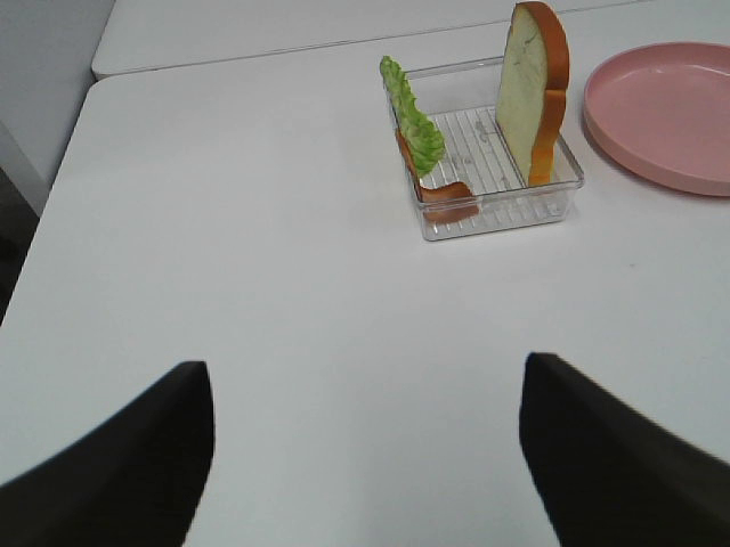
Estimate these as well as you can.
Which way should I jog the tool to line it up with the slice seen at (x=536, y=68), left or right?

right

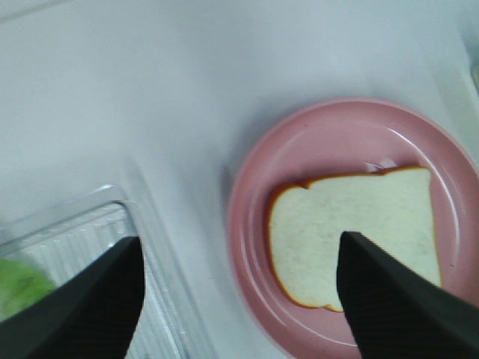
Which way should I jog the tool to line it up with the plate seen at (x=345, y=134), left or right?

right

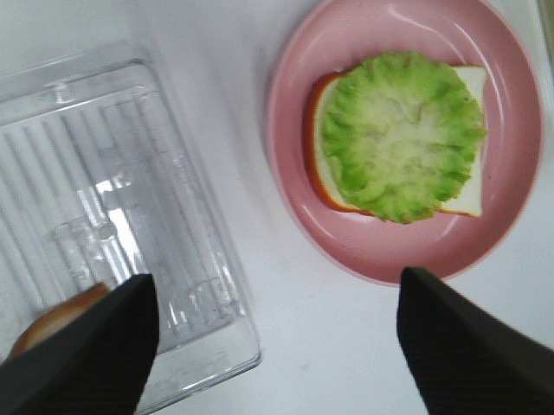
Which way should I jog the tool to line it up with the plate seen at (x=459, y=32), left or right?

right

